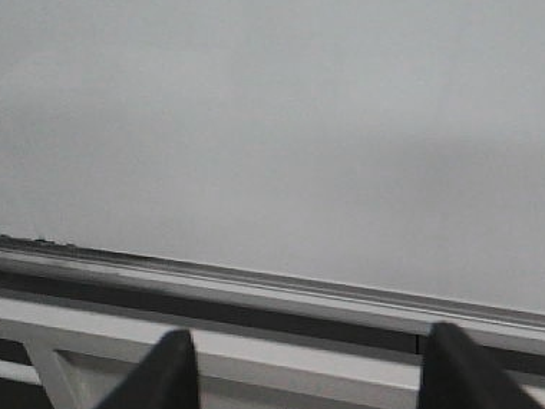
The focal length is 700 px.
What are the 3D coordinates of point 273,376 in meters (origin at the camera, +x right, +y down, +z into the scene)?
(0.001, 0.084, 0.346)

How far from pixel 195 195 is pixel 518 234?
0.13 metres

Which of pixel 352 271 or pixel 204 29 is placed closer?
pixel 204 29

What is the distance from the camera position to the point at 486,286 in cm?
27.3

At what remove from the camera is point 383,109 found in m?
0.24

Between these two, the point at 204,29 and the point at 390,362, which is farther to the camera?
the point at 390,362

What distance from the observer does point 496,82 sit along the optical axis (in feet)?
0.72

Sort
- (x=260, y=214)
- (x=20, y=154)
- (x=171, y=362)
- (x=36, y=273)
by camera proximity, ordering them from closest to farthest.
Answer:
(x=171, y=362)
(x=260, y=214)
(x=20, y=154)
(x=36, y=273)

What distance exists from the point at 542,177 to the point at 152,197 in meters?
0.16

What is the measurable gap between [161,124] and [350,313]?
11.2cm

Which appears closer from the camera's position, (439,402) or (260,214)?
(439,402)

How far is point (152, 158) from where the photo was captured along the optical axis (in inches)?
11.35

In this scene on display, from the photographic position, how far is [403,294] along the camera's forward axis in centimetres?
29.0

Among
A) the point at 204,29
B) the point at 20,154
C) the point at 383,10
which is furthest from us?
the point at 20,154

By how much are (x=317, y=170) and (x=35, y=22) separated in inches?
4.64

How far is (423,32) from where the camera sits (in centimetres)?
21.7

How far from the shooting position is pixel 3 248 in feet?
1.17

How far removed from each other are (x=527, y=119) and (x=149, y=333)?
22.2cm

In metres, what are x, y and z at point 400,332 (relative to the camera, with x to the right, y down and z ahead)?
(0.055, 0.055, 0.302)

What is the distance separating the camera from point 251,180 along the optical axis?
278 millimetres

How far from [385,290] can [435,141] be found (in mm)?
79

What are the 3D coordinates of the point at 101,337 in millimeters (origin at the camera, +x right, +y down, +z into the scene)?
(-88, 68, 371)

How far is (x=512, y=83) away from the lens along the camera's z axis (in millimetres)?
218
